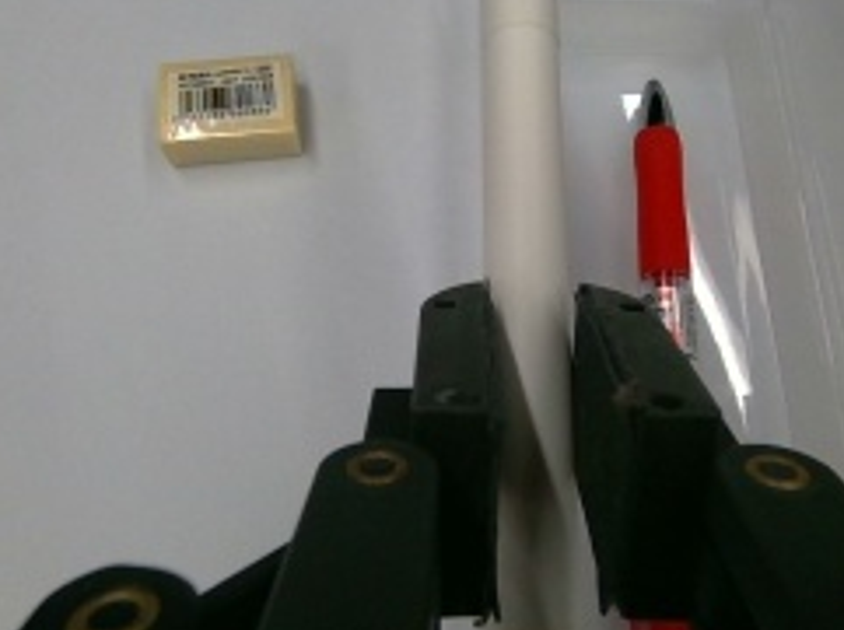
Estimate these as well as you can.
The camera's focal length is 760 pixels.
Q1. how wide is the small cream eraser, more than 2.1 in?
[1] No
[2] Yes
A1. 1

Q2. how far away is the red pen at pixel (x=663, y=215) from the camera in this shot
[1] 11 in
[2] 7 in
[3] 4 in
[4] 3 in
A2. 2

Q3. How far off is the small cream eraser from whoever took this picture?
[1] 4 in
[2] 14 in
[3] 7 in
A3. 3

